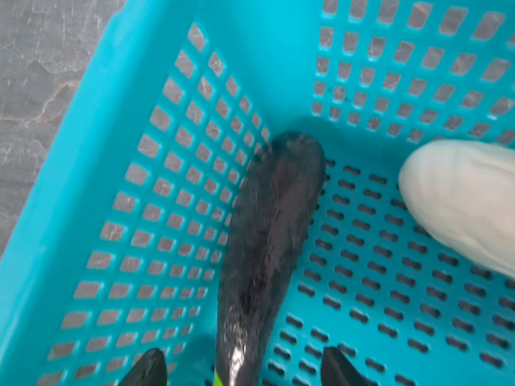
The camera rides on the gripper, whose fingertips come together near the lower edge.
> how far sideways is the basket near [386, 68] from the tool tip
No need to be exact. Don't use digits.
Sixty-three millimetres to the right
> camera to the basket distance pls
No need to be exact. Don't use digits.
One hundred fifteen millimetres
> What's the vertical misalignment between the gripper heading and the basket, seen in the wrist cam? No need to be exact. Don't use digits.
Eighty-eight millimetres up
